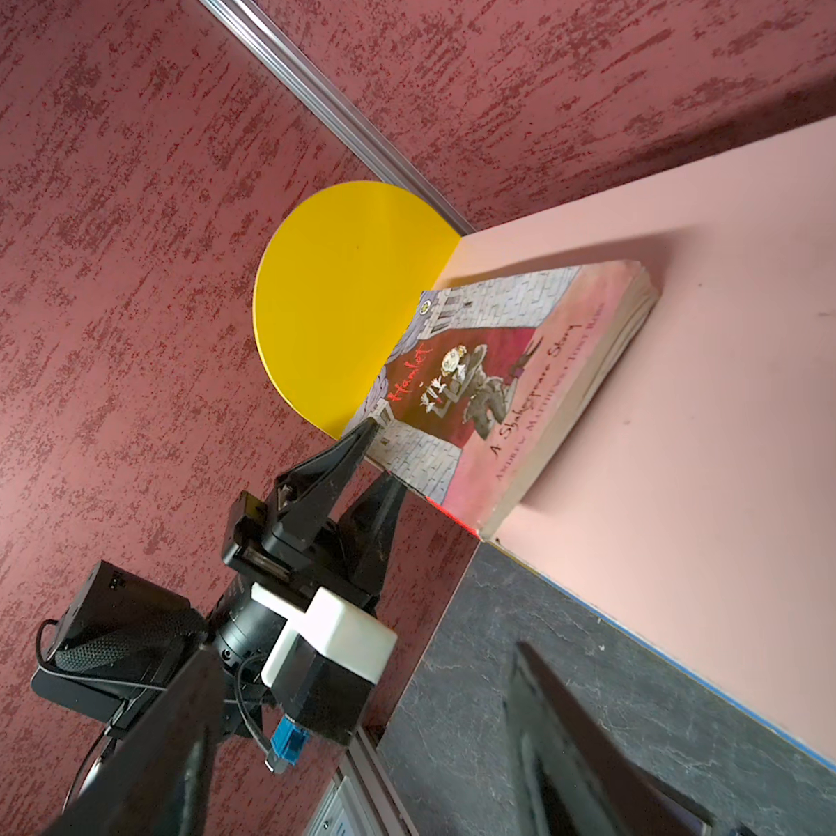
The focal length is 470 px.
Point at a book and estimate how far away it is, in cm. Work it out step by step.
Pixel: (511, 346)
Endpoints: (411, 486), (559, 268)
Apparent size = √((559 − 411)² + (486 − 268)²) = 263 px
Real size ≈ 13.7 cm
Depth = focal length × real size / apparent size = 470 × 13.7 / 263 = 24.5 cm
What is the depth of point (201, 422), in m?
0.650
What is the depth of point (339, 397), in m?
0.391
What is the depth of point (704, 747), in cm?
43.3
